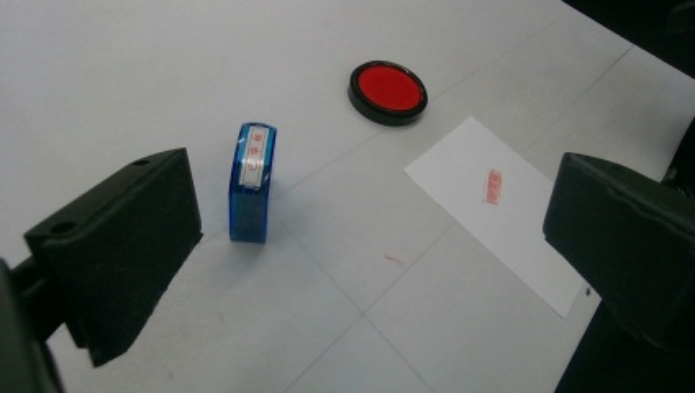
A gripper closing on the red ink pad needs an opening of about 6.6 cm.
